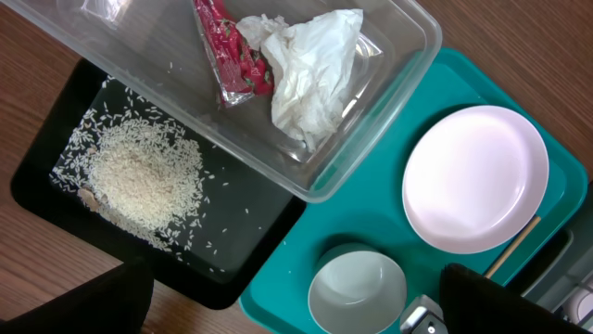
1. Distance, the black tray near (215, 290) to the plate near (478, 165)?
a. 13 centimetres
b. 37 centimetres
c. 22 centimetres
b
2. Quick check: width of the plate near (478, 165)?
a. 9 centimetres
b. 19 centimetres
b
